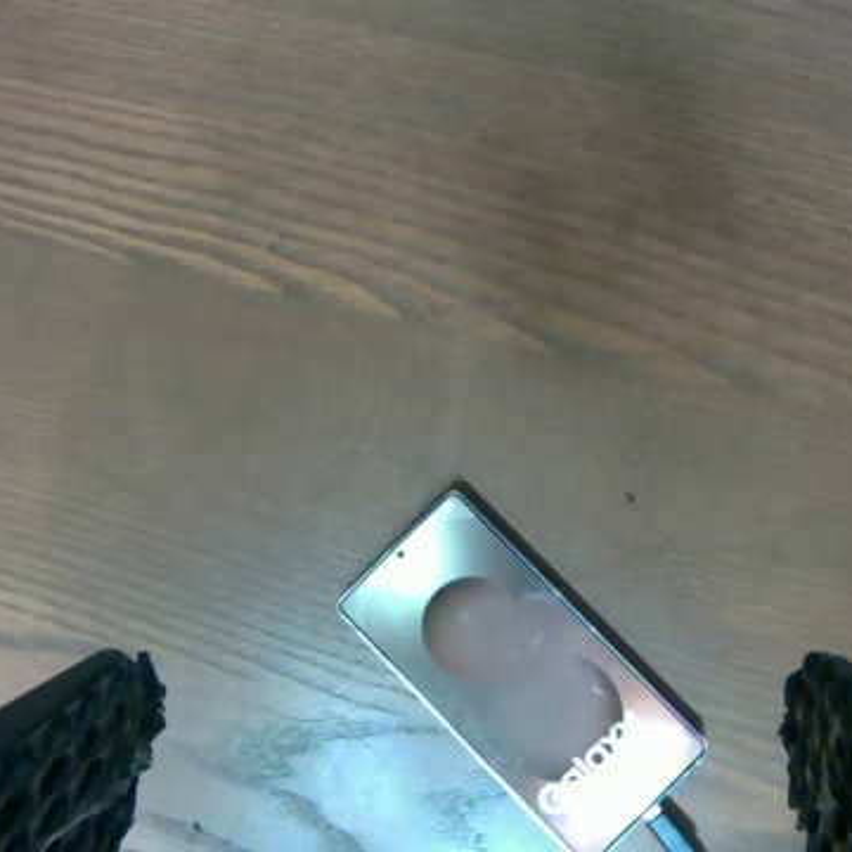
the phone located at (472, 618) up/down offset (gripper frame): 6.3 inches down
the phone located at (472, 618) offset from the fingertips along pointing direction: 8.1 inches
